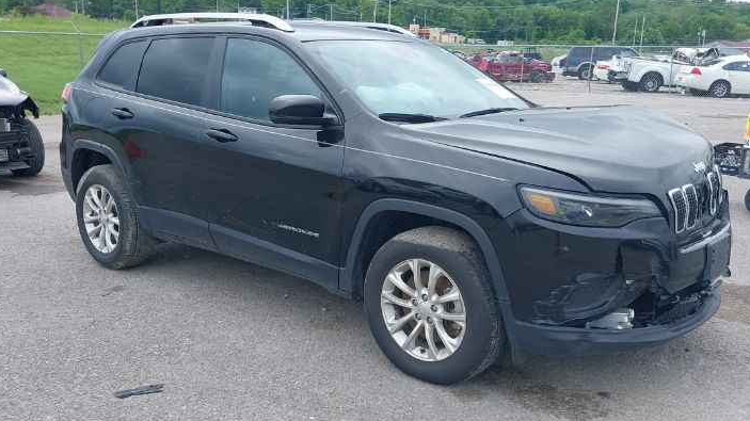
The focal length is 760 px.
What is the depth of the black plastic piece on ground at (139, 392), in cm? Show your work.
Endpoints: (114, 395), (164, 386)
Actual size ≈ 25.3 cm
Size in pixels = √((164 - 114)² + (395 - 386)²) = 51 px
Distance = focal length · actual size / size in pixels = 760 · 25.3 / 51 = 377.0 cm
